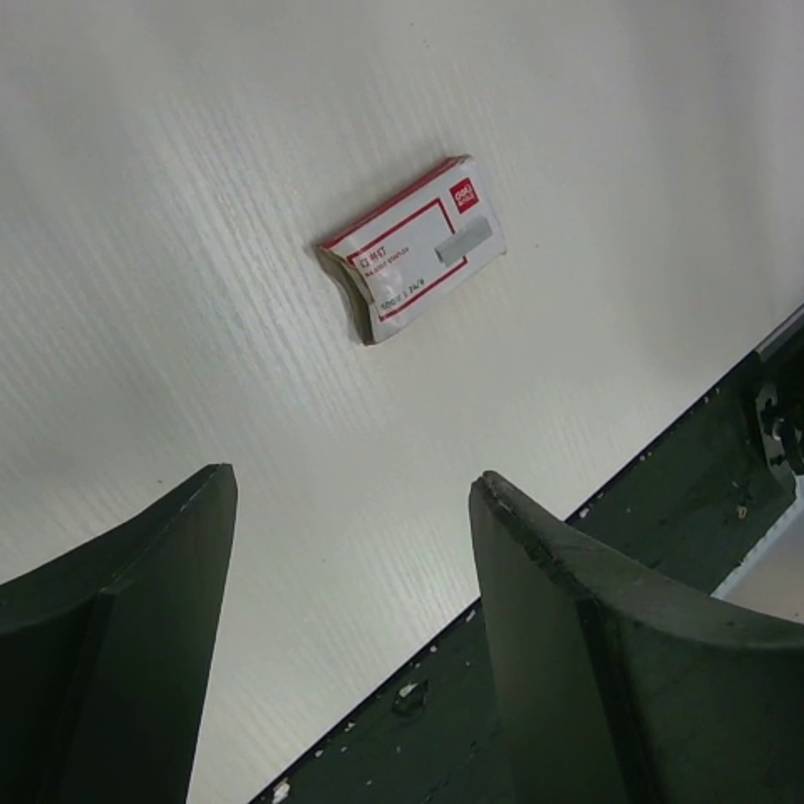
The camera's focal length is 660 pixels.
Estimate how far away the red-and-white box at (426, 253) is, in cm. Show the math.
True size ≈ 3.9 cm
Edges: (389, 199), (450, 288)
Size in pixels = √((450 - 389)² + (288 - 199)²) = 108 px
Distance = focal length × true size / size in pixels = 660 × 3.9 / 108 = 23.8 cm
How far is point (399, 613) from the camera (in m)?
0.273
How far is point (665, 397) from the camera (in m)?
0.335
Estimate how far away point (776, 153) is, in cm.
34.2
